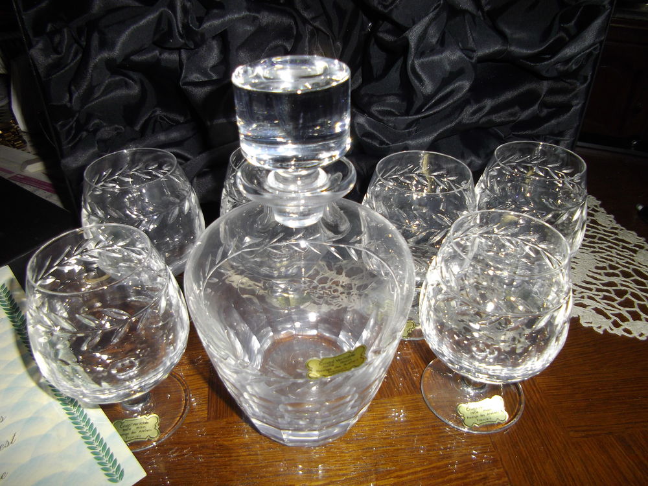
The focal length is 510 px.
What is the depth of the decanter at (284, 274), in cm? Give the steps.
Edge pixels: (233, 72), (351, 427)
Physical size: about 20.5 cm
Size in the image = sqrt((351 - 233)^2 + (427 - 72)^2) = 374 px
Distance = focal length * physical size / size in the image = 510 * 20.5 / 374 = 28.0 cm
